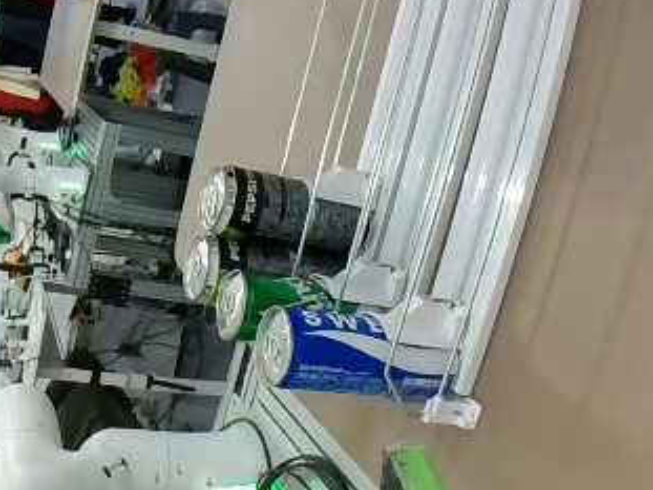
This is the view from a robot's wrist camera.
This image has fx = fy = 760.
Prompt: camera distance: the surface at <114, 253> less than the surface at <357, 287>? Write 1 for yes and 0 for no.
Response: 0

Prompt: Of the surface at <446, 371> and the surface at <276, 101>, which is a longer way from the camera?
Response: the surface at <276, 101>

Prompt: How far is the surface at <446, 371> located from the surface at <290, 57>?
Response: 47.3 centimetres

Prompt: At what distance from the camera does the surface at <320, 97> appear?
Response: 78.4 centimetres

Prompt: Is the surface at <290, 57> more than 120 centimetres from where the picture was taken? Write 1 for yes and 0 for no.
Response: 0

